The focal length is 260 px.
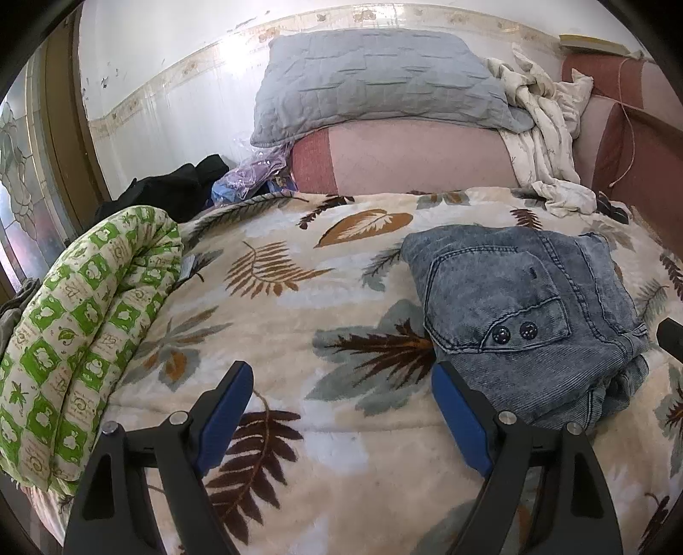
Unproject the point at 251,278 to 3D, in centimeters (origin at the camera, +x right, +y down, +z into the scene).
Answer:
(-12.7, -2.2, 35.8)

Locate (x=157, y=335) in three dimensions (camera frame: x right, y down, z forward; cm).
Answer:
(-24.7, 5.6, 28.8)

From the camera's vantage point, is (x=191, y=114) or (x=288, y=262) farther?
(x=191, y=114)

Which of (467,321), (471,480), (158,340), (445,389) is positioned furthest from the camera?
(158,340)

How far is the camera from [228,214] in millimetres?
469

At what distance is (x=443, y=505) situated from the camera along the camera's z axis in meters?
0.119

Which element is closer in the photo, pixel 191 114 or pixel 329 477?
pixel 329 477

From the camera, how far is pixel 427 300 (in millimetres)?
226

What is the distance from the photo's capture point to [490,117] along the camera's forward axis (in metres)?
0.413

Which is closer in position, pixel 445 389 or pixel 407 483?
pixel 445 389

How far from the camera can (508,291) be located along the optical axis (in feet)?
0.586

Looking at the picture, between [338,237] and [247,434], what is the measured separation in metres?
0.321

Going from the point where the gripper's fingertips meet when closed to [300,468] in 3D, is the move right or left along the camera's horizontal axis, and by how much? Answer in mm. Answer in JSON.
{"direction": "left", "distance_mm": 28}

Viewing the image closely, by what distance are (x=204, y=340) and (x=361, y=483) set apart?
0.226 meters

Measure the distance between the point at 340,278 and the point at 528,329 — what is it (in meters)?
0.226

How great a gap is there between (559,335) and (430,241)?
6.58 inches

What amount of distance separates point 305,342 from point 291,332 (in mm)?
23

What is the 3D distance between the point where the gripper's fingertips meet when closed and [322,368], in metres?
0.103

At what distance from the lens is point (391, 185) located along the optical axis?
0.522m

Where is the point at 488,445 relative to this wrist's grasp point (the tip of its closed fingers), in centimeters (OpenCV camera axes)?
(4.6, 1.2, -6.9)

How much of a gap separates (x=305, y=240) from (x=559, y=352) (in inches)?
15.13

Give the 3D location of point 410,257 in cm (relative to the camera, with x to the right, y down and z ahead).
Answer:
(7.6, -4.0, 27.7)

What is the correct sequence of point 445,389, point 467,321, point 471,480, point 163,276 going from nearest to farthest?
point 445,389 < point 471,480 < point 467,321 < point 163,276

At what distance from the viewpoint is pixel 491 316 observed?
171 millimetres

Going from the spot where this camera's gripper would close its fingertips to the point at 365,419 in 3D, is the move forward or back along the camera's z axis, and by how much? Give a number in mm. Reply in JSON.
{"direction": "forward", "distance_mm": 52}

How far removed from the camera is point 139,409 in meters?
0.195

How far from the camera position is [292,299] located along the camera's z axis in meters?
0.310
